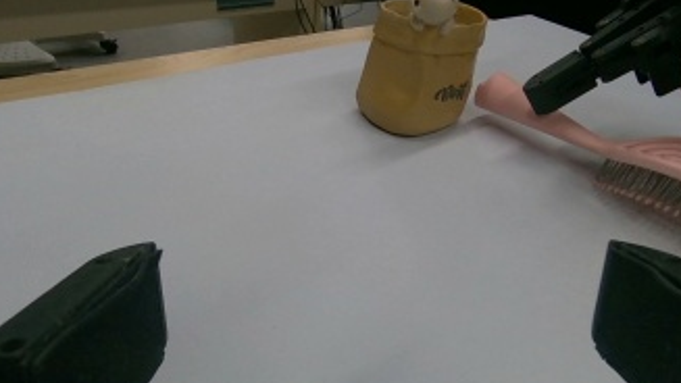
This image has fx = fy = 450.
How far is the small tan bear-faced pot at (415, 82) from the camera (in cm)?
31.8
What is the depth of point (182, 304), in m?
0.20
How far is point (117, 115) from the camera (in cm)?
31.5
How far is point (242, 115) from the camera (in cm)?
33.2
